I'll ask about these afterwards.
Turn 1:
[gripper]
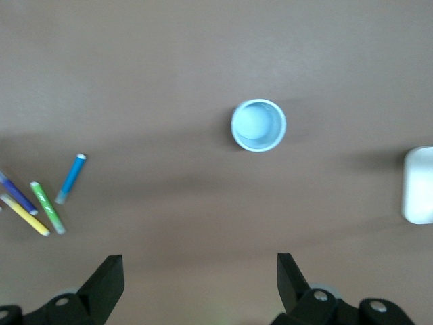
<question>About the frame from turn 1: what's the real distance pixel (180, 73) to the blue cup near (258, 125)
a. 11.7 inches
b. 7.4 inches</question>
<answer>b.</answer>
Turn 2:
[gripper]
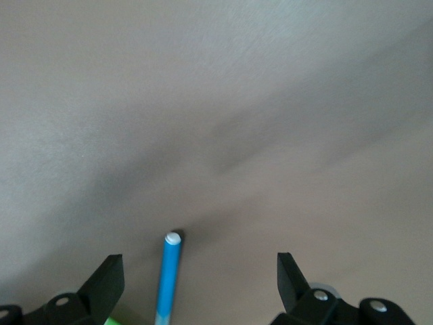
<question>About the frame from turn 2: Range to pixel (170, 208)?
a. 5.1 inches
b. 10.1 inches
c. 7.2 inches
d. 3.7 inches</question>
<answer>b.</answer>
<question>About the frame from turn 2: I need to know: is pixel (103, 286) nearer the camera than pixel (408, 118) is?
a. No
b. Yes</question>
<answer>b.</answer>
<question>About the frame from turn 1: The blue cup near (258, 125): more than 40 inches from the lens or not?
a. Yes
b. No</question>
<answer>b.</answer>
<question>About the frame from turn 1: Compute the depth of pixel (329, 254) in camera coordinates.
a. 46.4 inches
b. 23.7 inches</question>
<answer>b.</answer>
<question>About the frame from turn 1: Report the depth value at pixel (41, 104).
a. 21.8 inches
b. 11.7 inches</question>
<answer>a.</answer>
